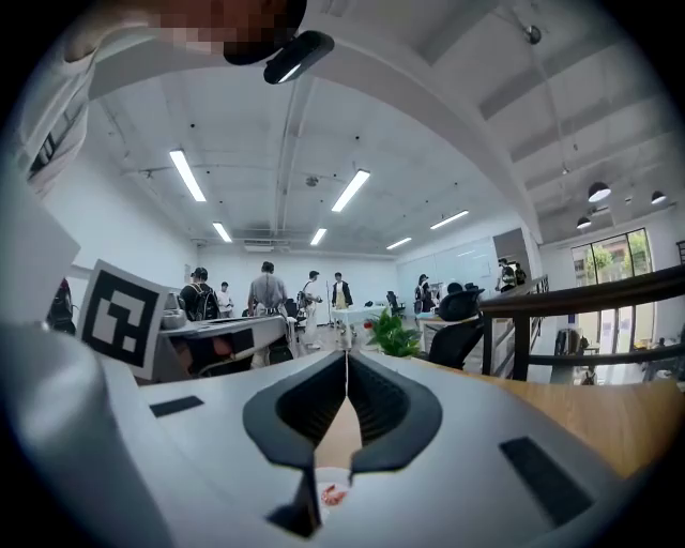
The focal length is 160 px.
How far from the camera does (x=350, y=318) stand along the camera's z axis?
3368mm

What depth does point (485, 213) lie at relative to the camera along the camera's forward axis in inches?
155.55

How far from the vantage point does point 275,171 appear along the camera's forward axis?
2.654 m

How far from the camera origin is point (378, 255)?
21.259ft

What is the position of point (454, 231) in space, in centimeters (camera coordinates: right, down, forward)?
(369.7, -141.5, 494.6)

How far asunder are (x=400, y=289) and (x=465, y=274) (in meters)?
2.704

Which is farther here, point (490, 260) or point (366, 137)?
point (490, 260)

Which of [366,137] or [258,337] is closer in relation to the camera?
[258,337]

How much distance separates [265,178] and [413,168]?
323.4cm

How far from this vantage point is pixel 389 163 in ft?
9.927

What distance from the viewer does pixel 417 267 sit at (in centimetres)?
610.6

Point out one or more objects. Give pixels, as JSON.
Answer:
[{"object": "shrimp", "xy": [333, 496]}]

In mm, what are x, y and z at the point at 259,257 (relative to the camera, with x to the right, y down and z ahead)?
(-3107, -538, 5331)

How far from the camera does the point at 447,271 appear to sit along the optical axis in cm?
511.5

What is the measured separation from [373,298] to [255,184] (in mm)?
5540

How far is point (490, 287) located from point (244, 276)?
309.31 inches

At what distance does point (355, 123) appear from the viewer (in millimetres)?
2074

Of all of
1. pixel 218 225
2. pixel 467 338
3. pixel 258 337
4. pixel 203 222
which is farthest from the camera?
pixel 203 222
